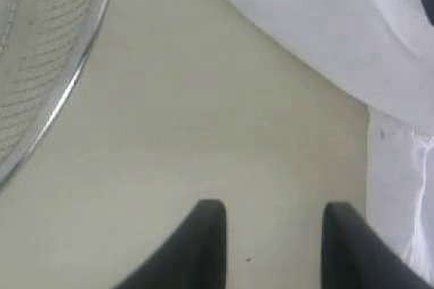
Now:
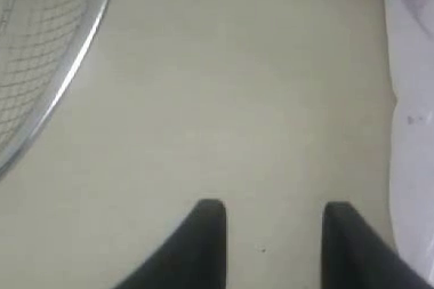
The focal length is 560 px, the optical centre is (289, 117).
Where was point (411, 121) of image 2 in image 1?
[384, 136]
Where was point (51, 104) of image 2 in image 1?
[48, 121]
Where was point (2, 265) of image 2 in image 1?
out of view
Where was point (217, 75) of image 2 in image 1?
[203, 94]
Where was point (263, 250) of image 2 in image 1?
[247, 259]
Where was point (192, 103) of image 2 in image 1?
[179, 120]
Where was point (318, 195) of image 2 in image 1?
[299, 207]
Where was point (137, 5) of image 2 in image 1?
[127, 28]
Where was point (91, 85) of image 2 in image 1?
[84, 104]
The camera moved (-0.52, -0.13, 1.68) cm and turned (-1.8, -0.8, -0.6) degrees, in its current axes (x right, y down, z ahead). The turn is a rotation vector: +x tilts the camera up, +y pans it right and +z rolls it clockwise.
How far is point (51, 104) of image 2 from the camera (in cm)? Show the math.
Match in image 1: (48, 121)
Lens distortion: small
Without the rotation = (48, 121) rotated by (1.8, 0.8, 0.6) degrees = (57, 101)
Shift in x = 57 - 51 = 6 px, too small to triangulate
Depth ≈ 20.3 cm
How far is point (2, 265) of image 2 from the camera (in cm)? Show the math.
Match in image 1: out of view, so can't triangulate
Depth ≈ 23.1 cm
